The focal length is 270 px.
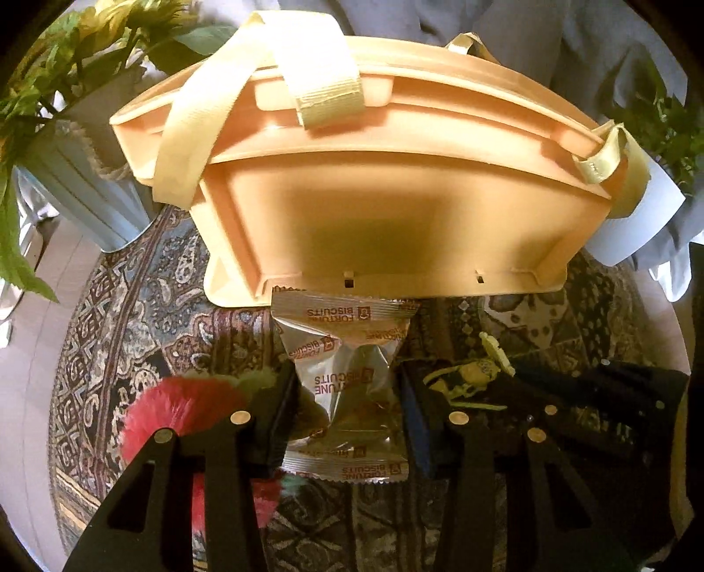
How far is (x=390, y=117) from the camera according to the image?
0.080 metres

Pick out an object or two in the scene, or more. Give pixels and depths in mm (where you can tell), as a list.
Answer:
- orange plastic basket [387,211]: 128 mm
- potted sunflower plant [66,88]
- red fluffy toy [185,409]: 85 mm
- round table [31,352]

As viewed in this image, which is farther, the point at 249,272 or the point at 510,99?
the point at 249,272

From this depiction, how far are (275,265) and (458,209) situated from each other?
110 millimetres

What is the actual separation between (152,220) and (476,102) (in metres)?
0.294

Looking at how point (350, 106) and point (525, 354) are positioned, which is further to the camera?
point (525, 354)

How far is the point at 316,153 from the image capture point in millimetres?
95

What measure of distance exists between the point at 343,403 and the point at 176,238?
0.215 meters

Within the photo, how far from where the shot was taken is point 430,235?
5.73 inches

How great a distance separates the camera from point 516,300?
18.8 cm

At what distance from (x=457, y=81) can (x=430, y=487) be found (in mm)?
188

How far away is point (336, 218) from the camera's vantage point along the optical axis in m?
0.131

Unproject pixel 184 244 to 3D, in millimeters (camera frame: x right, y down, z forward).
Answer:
(-146, -49, 205)

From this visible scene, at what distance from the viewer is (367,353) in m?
0.102

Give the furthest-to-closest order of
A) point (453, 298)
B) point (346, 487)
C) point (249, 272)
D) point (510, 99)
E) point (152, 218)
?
point (152, 218) > point (453, 298) > point (249, 272) > point (346, 487) > point (510, 99)

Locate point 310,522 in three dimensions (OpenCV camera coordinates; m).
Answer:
(-0.021, 0.123, 0.110)

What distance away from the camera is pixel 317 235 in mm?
141

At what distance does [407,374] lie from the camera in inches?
4.14
